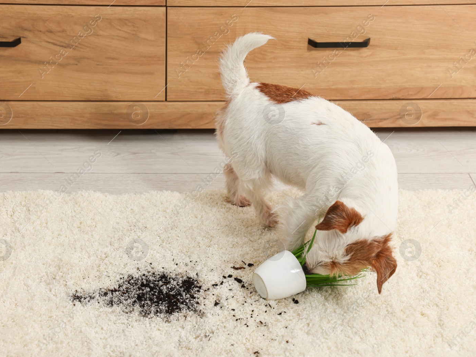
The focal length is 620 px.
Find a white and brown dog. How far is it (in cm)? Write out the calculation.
Pixel: (308, 166)
Opposite edges: (221, 59), (393, 271)
Apparent size = sqrt((393 - 221)^2 + (271 - 59)^2) = 273 px
Actual size: about 48.4 cm
Distance from the camera = focal length * actual size / apparent size = 620 * 48.4 / 273 = 109.9 cm
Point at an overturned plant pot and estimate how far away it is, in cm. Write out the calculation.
Pixel: (279, 276)
Opposite edges: (255, 287), (302, 267)
Apparent size = sqrt((302 - 255)^2 + (287 - 267)^2) = 51 px
Actual size: about 8.7 cm
Distance from the camera = focal length * actual size / apparent size = 620 * 8.7 / 51 = 105.8 cm
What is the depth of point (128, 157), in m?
1.527
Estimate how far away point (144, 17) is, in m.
1.406
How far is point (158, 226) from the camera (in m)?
1.250
